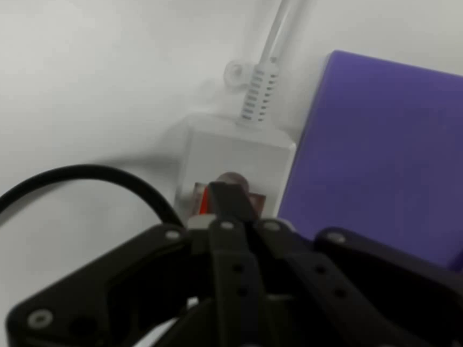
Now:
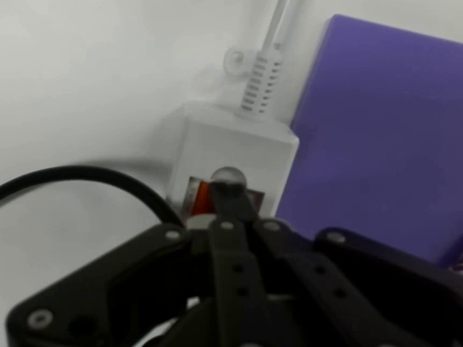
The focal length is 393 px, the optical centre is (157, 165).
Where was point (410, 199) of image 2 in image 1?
[411, 218]
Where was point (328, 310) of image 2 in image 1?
on the gripper
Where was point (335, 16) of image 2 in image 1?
[335, 51]
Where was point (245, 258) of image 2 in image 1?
on the gripper
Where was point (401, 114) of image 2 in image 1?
[399, 140]
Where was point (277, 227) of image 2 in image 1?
on the gripper
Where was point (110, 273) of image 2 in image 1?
on the gripper
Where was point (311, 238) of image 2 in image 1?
on the gripper
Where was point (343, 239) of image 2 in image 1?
on the gripper
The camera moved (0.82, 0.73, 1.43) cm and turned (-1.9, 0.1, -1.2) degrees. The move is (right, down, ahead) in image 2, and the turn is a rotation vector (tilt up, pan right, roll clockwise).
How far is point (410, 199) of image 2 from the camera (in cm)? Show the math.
In image 1: (411, 218)
Lens distortion: small
Corrected for the turn = (411, 218) rotated by (1.9, -0.1, 1.2) degrees = (408, 210)
Shift in y = 210 - 199 = 11 px
Pixels from centre = 210 - 165 = 45 px
Depth = (focal length * move down - pixels from centre * move ahead) / shift = (393 * 0.73 - 45 * 1.43) / 11 = (286.89 - 64.35) / 11 = 222.54 / 11 = 20.2 cm
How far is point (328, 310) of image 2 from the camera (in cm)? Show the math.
In image 1: it moves with the camera, so can't triangulate
Estimated depth: about 8.3 cm
